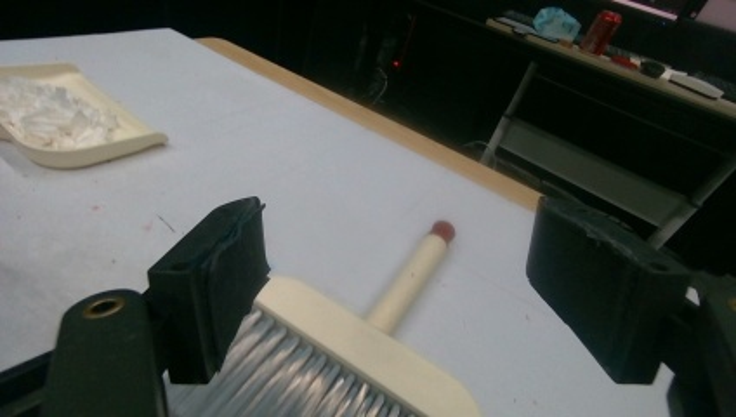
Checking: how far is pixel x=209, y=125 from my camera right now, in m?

0.412 m

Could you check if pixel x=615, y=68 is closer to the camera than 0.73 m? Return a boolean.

false

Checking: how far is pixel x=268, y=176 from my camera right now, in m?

0.367 m

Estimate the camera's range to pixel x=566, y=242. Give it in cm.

8.6 cm

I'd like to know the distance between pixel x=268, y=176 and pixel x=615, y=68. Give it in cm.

104.0 cm

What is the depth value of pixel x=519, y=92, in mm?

1511 mm

